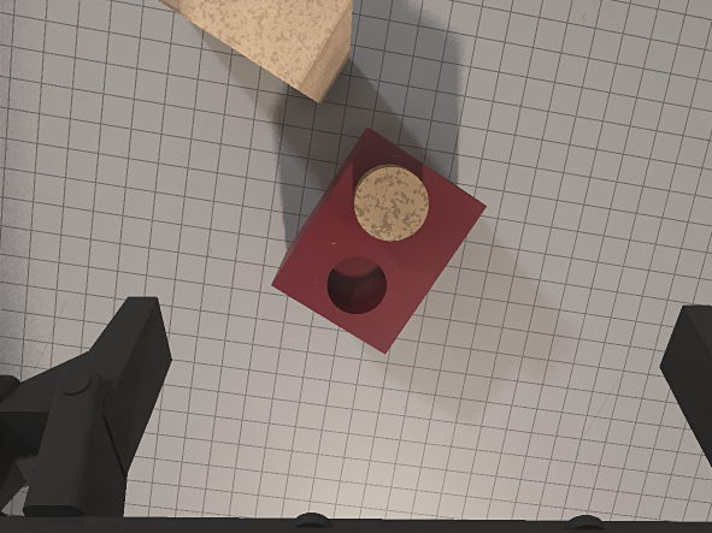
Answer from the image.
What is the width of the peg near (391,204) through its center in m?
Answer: Roughly 0.030 m.
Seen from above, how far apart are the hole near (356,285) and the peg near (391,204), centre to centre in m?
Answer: Roughly 0.041 m.
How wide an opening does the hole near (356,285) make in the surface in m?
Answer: Roughly 0.027 m.
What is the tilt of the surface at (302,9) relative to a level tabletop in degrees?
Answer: Roughly 0°.
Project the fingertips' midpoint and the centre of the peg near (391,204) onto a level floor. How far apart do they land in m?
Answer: Roughly 0.011 m.
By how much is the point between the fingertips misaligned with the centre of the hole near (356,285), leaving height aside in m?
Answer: Roughly 0.030 m.
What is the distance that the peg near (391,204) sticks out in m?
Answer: Roughly 0.018 m.
